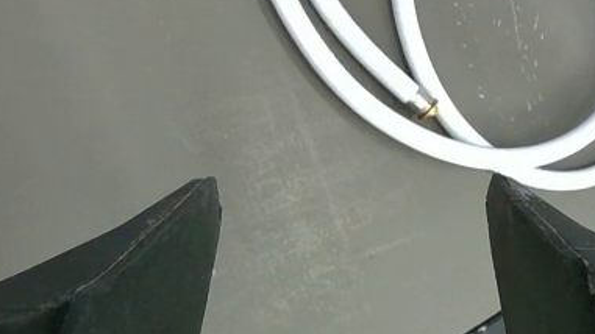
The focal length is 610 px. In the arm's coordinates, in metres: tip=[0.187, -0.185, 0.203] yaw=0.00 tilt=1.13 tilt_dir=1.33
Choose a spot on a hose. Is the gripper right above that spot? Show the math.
Hose: at (420, 91)
Spot straight below the gripper: (190, 218)
Error right in the image ≈ 0.133 m
Error up in the image ≈ 0.078 m
Image right, in the arm's axes = (cos(yaw), sin(yaw)) = (cos(0.00), sin(0.00)) = (1.000, 0.000)
Image up, in the arm's axes = (-sin(yaw), cos(yaw)) = (0.000, 1.000)
Move = error right × image right + error up × image up = 0.133 × (1.000, 0.000) + 0.078 × (0.000, 1.000) = (0.133, 0.078) m
Target = tip + move = (0.187, -0.185) + (0.133, 0.078) = (0.320, -0.107) m
Length of the move = √(0.133² + 0.078²) = 0.154 m
Lined up (within 0.02 m)? 0.154 ≥ 0.02, so no
